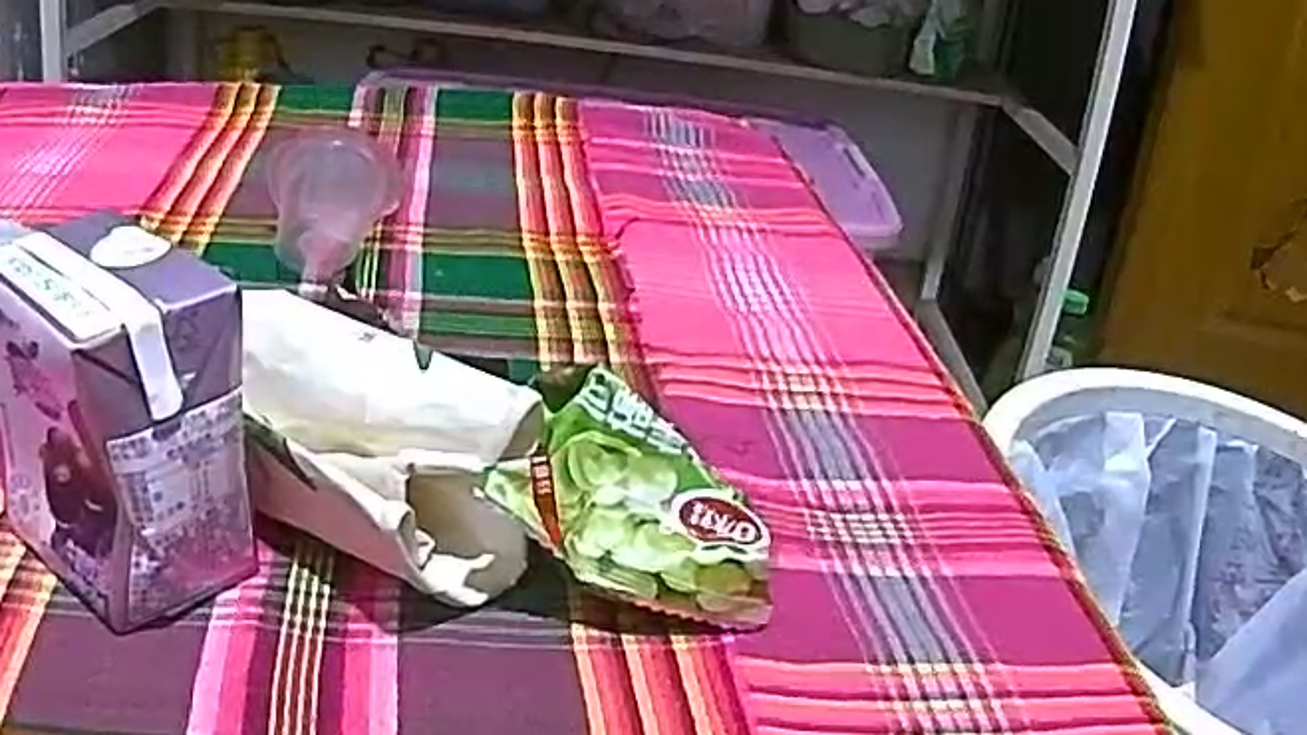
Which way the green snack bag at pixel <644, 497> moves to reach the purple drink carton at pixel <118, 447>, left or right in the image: left.
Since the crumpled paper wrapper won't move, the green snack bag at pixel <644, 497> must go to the left in the image to meet it.
